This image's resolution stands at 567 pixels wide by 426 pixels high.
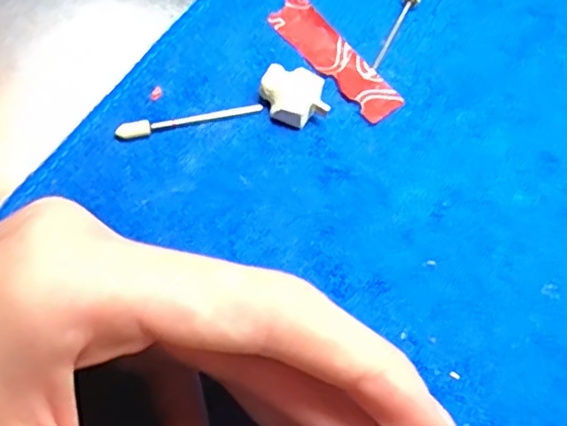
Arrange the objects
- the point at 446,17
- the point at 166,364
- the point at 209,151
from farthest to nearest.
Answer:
the point at 446,17 > the point at 209,151 > the point at 166,364

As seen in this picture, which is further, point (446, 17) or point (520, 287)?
point (446, 17)

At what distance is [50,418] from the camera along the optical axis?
125 mm

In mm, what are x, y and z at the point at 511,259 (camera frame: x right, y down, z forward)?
(71, 14, 203)

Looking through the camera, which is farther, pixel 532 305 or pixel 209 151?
pixel 209 151

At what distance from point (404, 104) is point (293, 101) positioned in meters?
0.040

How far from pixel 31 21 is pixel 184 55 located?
0.262ft

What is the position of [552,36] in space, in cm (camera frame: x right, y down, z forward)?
(10.1, -6.6, 24.5)

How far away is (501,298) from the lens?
0.648 feet

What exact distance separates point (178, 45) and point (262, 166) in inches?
2.27

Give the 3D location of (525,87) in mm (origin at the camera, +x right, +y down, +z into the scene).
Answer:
(86, -45, 233)

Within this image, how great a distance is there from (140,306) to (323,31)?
0.149 m

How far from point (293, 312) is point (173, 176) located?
0.093 metres

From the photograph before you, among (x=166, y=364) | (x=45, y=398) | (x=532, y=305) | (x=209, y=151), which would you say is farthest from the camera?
(x=209, y=151)

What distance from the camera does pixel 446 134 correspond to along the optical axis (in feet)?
0.730

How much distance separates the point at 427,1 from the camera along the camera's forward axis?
25.2 cm

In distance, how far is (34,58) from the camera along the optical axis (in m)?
0.266

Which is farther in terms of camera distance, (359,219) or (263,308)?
(359,219)

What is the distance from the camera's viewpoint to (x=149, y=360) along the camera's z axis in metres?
0.170

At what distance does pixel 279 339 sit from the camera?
0.131 meters

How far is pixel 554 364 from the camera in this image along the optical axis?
0.616ft

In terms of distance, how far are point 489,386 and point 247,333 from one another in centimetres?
9.0

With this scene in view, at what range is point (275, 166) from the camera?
0.215m
